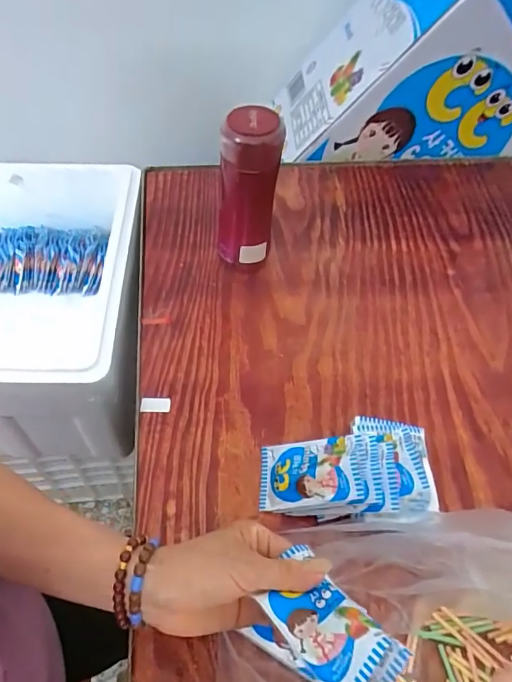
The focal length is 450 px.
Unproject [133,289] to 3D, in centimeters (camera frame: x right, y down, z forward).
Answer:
(-16.5, -6.6, 58.7)

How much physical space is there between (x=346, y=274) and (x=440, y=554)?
379mm

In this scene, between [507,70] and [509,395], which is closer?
[509,395]

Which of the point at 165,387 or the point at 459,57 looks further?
the point at 459,57

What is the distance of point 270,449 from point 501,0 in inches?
24.63

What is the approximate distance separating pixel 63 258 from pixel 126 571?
0.620 metres

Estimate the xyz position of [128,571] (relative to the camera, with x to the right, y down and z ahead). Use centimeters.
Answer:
(-8.7, 15.7, 28.1)

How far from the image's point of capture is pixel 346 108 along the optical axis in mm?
733

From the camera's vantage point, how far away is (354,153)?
2.605 ft

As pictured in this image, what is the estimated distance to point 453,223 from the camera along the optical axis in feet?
2.286

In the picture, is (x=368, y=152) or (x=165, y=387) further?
(x=368, y=152)

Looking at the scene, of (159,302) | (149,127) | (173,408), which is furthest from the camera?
(149,127)

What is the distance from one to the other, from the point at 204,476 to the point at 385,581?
18.3cm

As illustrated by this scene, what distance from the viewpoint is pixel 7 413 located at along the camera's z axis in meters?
0.517

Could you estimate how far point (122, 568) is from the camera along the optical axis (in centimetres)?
27.9

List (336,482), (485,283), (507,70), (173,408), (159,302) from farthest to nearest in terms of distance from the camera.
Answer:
(507,70) → (485,283) → (159,302) → (173,408) → (336,482)

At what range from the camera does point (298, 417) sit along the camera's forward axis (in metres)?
0.489

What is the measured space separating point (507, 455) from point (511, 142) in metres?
0.567

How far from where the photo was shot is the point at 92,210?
75.3 cm

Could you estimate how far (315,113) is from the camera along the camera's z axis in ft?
2.572

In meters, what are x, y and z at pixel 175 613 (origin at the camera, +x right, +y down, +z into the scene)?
(-0.055, 0.186, 0.282)

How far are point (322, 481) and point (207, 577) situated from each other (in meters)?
0.151

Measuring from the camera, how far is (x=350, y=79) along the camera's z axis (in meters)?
0.735
